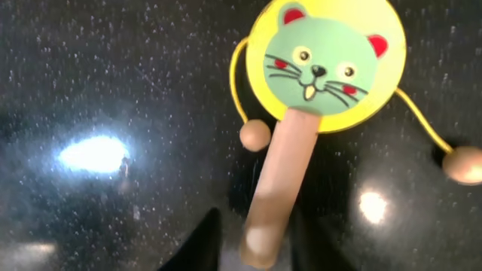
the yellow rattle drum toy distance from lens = 6.9cm
